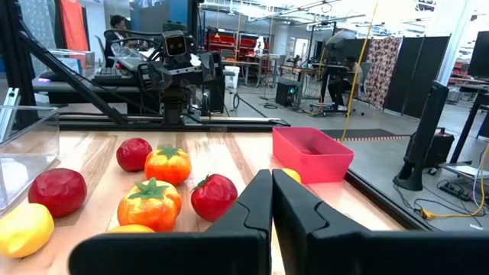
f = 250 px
In order to be centred horizontally, the red fruit at (58,187) would have to be shifted to the right.
Relative to the yellow fruit at (27,224), the gripper is on the right.
The vertical direction in the image that takes the gripper away from the yellow fruit at (27,224) is up.
